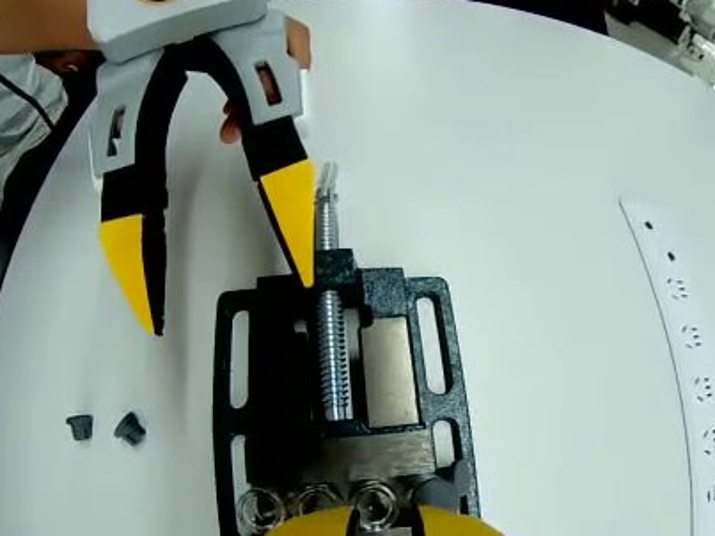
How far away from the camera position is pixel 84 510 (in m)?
0.152

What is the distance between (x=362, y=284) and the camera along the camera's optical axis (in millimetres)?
190

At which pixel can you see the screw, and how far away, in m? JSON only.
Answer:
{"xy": [332, 338], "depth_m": 0.171}

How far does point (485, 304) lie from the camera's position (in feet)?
0.716

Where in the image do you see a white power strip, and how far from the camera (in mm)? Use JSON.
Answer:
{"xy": [689, 373], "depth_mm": 190}

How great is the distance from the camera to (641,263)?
237 millimetres

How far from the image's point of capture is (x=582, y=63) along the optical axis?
404 mm

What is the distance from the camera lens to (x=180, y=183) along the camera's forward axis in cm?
27.4

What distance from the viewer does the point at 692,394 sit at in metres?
0.182

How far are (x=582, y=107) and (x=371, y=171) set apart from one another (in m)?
0.271

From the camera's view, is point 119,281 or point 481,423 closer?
point 119,281

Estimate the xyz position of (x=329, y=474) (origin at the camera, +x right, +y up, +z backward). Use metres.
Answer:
(-0.013, -0.082, -0.134)

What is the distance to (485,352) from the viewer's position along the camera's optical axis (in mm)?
204

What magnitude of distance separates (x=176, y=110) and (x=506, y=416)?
0.390m

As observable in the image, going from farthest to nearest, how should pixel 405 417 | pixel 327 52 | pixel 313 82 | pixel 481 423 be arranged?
1. pixel 327 52
2. pixel 313 82
3. pixel 481 423
4. pixel 405 417

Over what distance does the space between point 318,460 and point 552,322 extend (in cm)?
16.5

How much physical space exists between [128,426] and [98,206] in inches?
7.87

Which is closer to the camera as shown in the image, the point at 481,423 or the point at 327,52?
the point at 481,423

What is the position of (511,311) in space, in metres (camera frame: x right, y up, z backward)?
(0.095, -0.025, -0.216)
